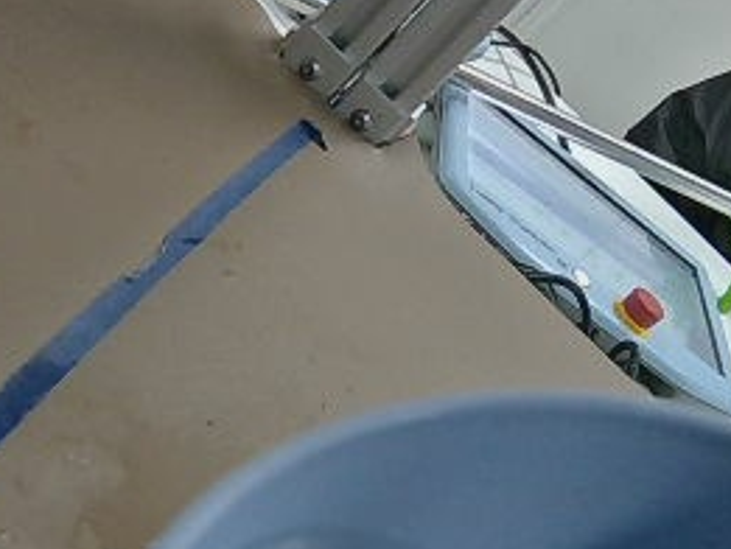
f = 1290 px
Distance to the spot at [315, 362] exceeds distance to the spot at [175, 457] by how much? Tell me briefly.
The extra depth of the spot at [315, 362] over the spot at [175, 457] is 8.2 cm.

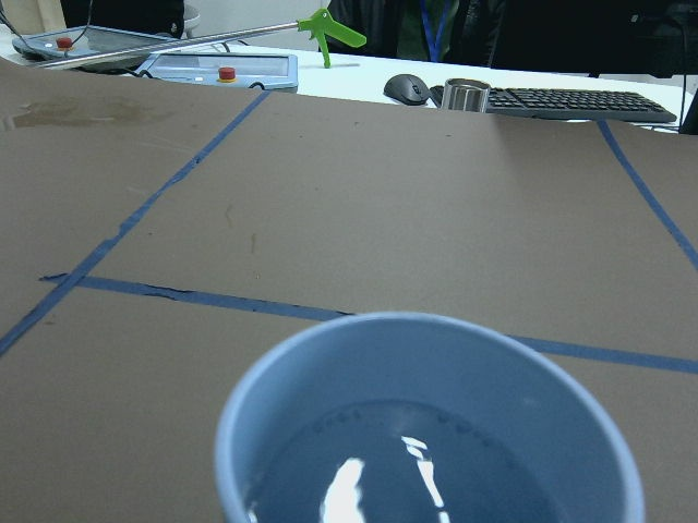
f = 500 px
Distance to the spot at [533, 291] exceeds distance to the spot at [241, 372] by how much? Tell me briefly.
The extra depth of the spot at [533, 291] over the spot at [241, 372] is 6.9 cm.

